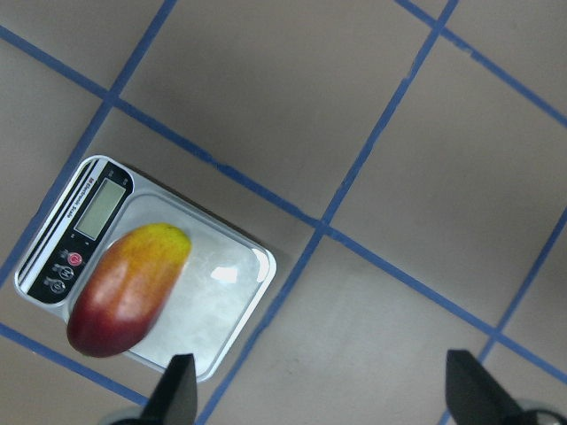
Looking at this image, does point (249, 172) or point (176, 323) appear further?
point (249, 172)

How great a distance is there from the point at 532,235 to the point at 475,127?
0.140 meters

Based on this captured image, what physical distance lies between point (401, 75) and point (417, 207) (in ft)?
0.459

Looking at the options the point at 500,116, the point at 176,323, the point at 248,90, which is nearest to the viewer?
the point at 176,323

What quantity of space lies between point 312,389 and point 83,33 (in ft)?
1.366

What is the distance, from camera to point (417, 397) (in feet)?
1.475

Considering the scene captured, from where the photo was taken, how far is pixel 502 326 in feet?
1.507

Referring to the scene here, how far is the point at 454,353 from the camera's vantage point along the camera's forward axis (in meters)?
0.139

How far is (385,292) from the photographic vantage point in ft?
1.438

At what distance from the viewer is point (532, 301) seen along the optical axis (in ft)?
1.521

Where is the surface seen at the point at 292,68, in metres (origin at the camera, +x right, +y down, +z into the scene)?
(0.007, -0.147, 0.413)

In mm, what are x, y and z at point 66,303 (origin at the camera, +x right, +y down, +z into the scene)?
(-197, 80, 369)

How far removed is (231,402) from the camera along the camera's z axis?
0.419 metres

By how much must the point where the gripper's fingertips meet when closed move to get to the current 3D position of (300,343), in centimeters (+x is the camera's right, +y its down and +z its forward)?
(0.3, 7.7, 26.6)

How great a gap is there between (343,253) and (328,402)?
15.8cm

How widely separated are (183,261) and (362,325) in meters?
0.207

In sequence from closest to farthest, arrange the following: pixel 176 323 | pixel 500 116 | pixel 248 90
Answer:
pixel 176 323, pixel 248 90, pixel 500 116

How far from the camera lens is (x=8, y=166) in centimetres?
37.8

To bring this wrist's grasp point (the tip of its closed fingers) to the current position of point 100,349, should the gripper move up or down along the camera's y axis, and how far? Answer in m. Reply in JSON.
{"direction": "down", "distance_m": 0.048}

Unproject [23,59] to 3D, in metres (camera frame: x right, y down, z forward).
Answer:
(-0.241, -0.142, 0.376)

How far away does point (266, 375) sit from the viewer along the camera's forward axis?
42.2 cm

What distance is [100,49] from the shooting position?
0.385m

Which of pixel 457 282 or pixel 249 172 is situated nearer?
pixel 249 172

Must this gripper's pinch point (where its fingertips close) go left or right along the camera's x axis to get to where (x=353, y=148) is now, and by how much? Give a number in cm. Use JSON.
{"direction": "right", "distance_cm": 5.7}

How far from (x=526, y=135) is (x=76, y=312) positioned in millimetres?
479

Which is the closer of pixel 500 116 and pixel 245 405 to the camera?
pixel 245 405

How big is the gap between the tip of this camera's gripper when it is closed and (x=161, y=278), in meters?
0.197
